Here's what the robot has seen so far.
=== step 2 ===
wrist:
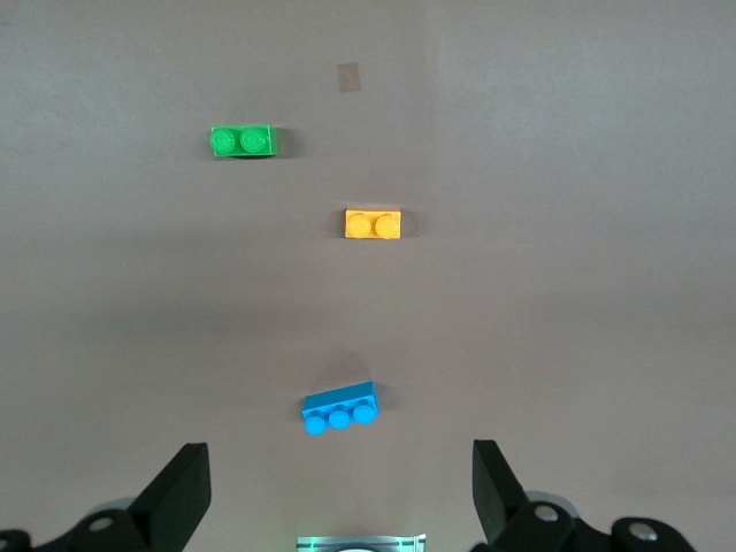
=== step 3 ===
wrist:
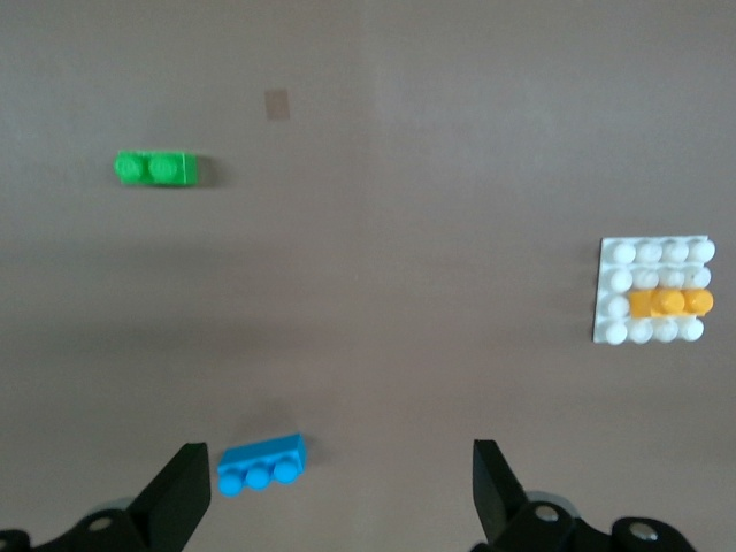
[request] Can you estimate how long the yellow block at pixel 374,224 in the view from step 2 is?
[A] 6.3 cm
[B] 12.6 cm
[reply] [A]
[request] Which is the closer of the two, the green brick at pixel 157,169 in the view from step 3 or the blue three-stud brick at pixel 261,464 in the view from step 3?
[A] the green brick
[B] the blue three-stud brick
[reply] [A]
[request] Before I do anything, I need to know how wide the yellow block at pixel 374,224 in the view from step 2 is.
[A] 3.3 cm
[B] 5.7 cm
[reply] [A]
